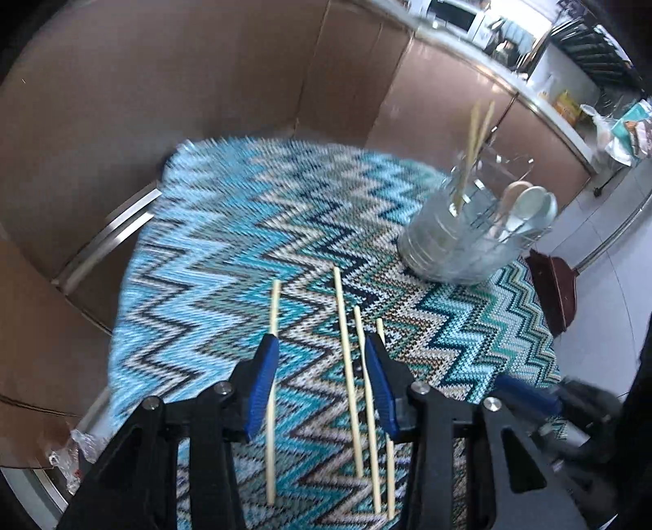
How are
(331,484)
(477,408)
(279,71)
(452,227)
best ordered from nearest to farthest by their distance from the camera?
(477,408), (331,484), (452,227), (279,71)

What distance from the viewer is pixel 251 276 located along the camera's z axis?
0.729 ft

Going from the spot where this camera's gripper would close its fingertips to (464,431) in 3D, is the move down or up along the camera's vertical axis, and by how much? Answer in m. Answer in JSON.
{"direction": "down", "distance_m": 0.018}

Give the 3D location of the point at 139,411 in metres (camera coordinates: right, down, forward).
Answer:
(-0.061, 0.046, 0.057)

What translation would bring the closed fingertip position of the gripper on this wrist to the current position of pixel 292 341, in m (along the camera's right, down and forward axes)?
(-0.025, 0.020, 0.071)

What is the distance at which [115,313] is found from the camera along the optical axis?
0.33m

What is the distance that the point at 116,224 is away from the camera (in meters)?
0.26

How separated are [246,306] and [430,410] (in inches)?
6.82

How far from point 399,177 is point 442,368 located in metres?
0.28

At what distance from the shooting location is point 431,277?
0.865ft

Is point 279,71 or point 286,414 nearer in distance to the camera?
point 286,414

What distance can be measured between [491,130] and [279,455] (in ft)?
3.61

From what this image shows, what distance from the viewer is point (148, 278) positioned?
0.632 ft

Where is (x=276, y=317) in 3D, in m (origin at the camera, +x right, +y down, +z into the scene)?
(-0.039, 0.037, 0.208)

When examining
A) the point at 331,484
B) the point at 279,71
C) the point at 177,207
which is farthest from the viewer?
the point at 279,71

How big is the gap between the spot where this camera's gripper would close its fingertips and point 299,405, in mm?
83

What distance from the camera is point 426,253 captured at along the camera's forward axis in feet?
0.80

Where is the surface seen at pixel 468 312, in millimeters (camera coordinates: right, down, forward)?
(177, 46, 265)

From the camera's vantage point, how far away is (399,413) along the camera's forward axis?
0.07m

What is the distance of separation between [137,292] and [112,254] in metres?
0.17

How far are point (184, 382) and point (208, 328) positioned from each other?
50 millimetres

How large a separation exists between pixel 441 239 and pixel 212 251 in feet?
0.72

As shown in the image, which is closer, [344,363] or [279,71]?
[344,363]

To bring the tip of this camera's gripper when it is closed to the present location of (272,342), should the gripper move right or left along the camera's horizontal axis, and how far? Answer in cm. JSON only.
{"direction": "left", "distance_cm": 2.3}

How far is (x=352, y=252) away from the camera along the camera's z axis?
263 mm

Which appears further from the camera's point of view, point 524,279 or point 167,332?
point 524,279

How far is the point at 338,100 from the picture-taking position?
578 mm
